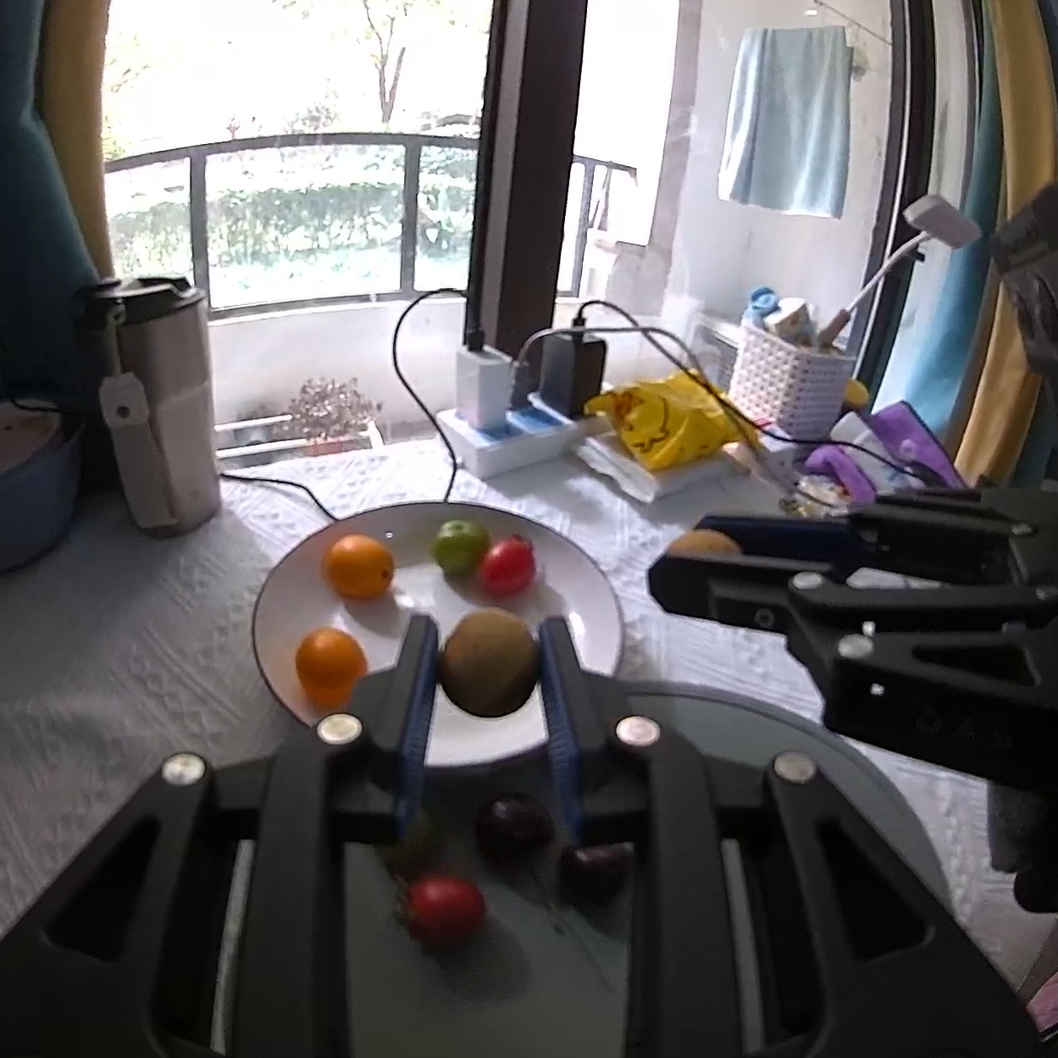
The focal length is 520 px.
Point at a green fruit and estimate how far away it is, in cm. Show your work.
Location: (461, 543)
Edge pixels: (443, 571), (474, 522)
Apparent span = sqrt((474 - 443)^2 + (571 - 522)^2) = 58 px
Actual span ≈ 3.2 cm
Depth = focal length * actual span / apparent span = 520 * 3.2 / 58 = 28.7 cm
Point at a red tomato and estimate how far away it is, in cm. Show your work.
Location: (508, 570)
Edge pixels: (480, 581), (534, 554)
Apparent span = sqrt((534 - 480)^2 + (581 - 554)^2) = 60 px
Actual span ≈ 3.2 cm
Depth = focal length * actual span / apparent span = 520 * 3.2 / 60 = 27.7 cm
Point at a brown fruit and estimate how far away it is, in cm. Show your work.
Location: (489, 658)
Edge pixels: (460, 707), (521, 621)
Apparent span = sqrt((521 - 460)^2 + (707 - 621)^2) = 105 px
Actual span ≈ 2.4 cm
Depth = focal length * actual span / apparent span = 520 * 2.4 / 105 = 11.9 cm
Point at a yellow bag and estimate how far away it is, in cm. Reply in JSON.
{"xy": [667, 424], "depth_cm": 36.7}
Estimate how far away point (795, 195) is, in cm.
116.3
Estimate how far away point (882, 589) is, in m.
0.085
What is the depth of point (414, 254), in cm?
172.6
